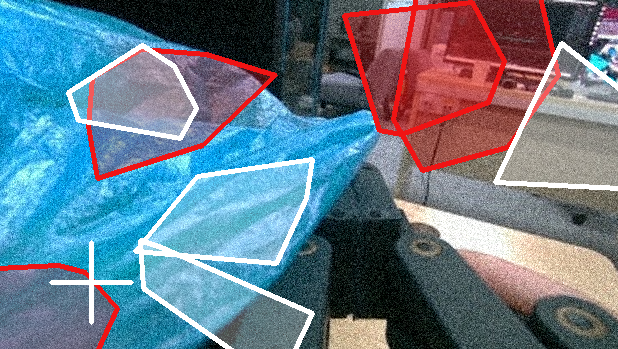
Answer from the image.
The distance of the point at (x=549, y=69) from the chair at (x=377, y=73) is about 1.82 m.
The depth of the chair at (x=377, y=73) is 3.45 m.
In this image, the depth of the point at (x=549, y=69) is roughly 1.77 m.
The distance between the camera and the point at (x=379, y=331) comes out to 0.35 m.
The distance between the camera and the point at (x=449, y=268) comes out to 0.07 m.
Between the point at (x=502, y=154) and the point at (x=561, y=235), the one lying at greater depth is the point at (x=561, y=235).
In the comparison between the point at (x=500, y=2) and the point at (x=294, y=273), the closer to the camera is the point at (x=294, y=273).
